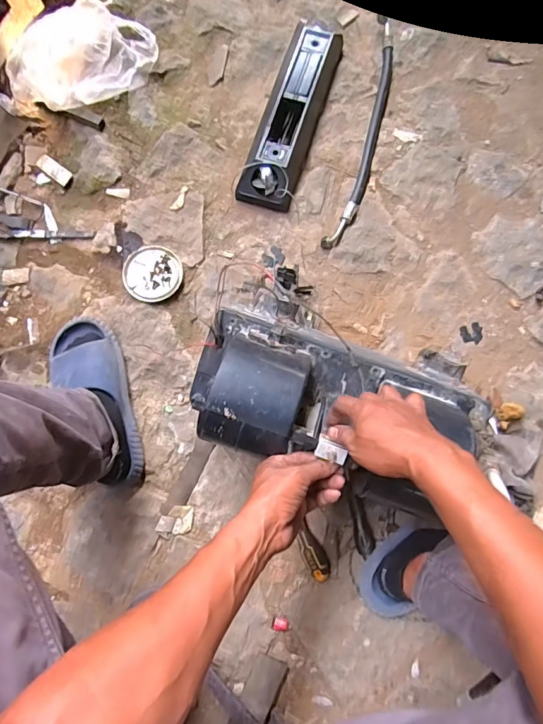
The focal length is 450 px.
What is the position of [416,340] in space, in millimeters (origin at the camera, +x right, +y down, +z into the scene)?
(260, -39, 812)

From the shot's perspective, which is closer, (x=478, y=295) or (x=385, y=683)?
(x=385, y=683)

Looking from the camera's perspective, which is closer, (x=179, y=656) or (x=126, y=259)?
(x=179, y=656)

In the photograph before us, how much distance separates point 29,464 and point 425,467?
1.261 feet

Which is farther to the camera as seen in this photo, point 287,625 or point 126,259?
point 126,259

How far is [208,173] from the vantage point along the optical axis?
87.0cm

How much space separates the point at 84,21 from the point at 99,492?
842mm

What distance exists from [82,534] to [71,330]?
333 millimetres

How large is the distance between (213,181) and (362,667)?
87.3 centimetres

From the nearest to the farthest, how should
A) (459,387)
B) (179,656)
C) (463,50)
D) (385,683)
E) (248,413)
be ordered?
(179,656) < (248,413) < (459,387) < (385,683) < (463,50)

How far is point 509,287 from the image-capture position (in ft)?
2.699

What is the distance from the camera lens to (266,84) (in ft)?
2.921

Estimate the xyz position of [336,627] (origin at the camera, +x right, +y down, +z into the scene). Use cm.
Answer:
(10.1, 41.2, 70.2)

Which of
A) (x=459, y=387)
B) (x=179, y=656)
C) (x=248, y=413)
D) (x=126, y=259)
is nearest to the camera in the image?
(x=179, y=656)

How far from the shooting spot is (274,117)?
2.718 ft

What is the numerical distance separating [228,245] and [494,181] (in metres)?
0.519

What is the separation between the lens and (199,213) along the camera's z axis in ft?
2.766

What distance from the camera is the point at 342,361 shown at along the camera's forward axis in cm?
61.6

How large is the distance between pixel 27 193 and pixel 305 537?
0.809 m

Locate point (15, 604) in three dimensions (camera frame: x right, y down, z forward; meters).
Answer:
(-0.184, 0.175, 0.326)

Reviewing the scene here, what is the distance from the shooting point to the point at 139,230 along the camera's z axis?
2.745 ft

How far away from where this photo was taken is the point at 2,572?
1.070 ft

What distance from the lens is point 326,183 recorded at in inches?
33.95
